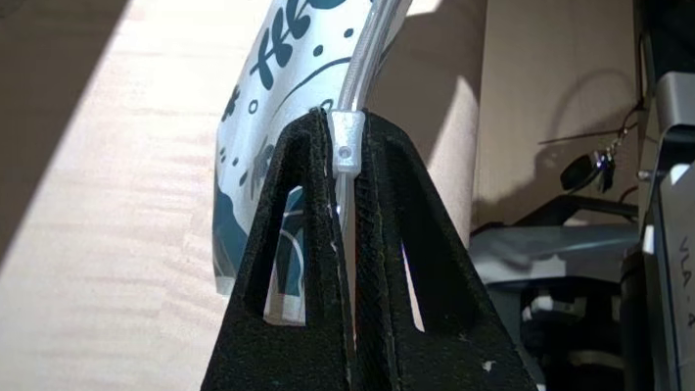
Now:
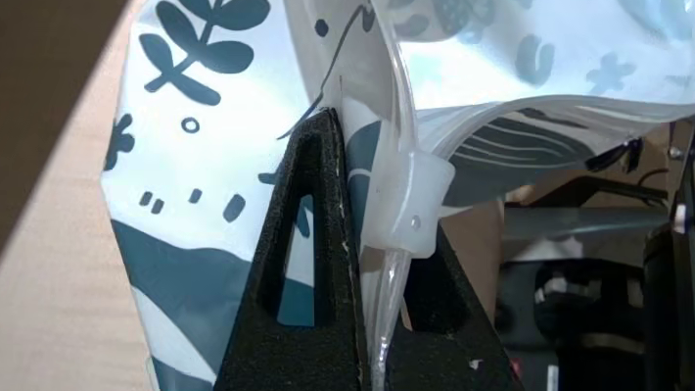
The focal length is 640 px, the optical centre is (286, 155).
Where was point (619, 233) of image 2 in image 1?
[600, 251]
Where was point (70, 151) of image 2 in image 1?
[50, 197]
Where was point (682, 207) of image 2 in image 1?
[651, 228]
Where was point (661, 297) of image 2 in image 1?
[636, 315]
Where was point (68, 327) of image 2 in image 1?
[48, 369]
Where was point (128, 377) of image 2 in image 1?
out of view
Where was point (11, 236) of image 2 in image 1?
out of view
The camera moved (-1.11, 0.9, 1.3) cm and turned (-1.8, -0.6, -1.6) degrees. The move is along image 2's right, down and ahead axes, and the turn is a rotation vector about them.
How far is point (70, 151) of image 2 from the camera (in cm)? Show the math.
Match in image 1: (50, 197)
Lens distortion: small
Corrected for the turn = (50, 197) rotated by (1.8, 0.6, 1.6) degrees = (57, 170)
Shift in y = 170 - 151 = 19 px
Pixels from centre = 170 - 155 = 15 px
Depth = (focal length × move down - pixels from centre × move ahead) / shift = (640 × 0.9 - 15 × 1.3) / 19 = (576 - 19.5) / 19 = 556.5 / 19 = 29.3 cm
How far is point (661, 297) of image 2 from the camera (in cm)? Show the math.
Match in image 1: (636, 315)
Lens distortion: small
Corrected for the turn = (636, 315) rotated by (1.8, 0.6, 1.6) degrees = (638, 304)
Shift in x = 638 - 661 = -23 px
Pixels from centre = 638 - 286 = 352 px
Depth = (focal length × move right - pixels from centre × move ahead) / shift = (640 × (-1.11) - 352 × 1.3) / (-23) = (-710.4 - 457.6) / (-23) = -1168 / (-23) = 50.8 cm
